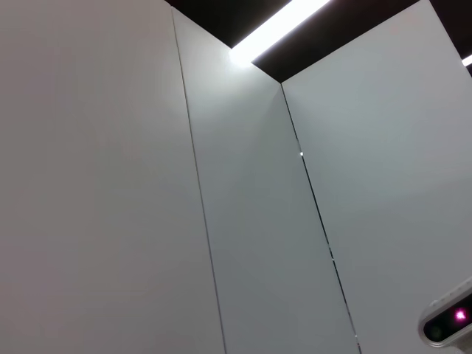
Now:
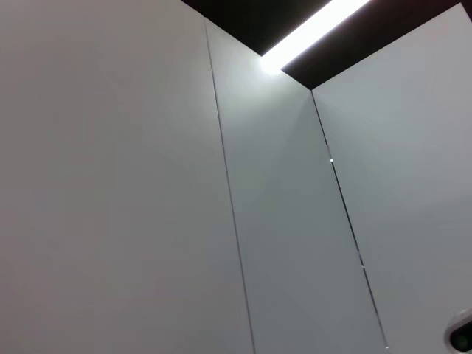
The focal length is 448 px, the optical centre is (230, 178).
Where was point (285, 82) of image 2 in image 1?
[254, 76]
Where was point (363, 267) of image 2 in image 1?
[333, 259]
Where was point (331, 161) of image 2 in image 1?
[301, 155]
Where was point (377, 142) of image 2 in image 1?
[345, 136]
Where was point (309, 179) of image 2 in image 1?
[279, 173]
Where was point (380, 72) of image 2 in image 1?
[349, 66]
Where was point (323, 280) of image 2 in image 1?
[294, 274]
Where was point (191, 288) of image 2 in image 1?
[161, 288]
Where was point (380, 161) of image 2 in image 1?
[349, 155]
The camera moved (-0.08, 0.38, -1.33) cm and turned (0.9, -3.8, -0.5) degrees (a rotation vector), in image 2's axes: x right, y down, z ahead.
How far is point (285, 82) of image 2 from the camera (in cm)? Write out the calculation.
Match in image 1: (254, 76)
Lens distortion: small
Without the rotation = (254, 76) rotated by (-0.9, 3.8, 0.5) degrees = (285, 83)
Shift in y = 83 − 82 = 1 px, too small to triangulate
Depth by eye ≈ 120.2 cm
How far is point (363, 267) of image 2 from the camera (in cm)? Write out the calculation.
Match in image 1: (333, 259)
Lens distortion: small
Without the rotation = (333, 259) rotated by (-0.9, 3.8, 0.5) degrees = (364, 269)
Shift in y = 269 − 267 = 2 px, too small to triangulate
Depth by eye ≈ 105.7 cm
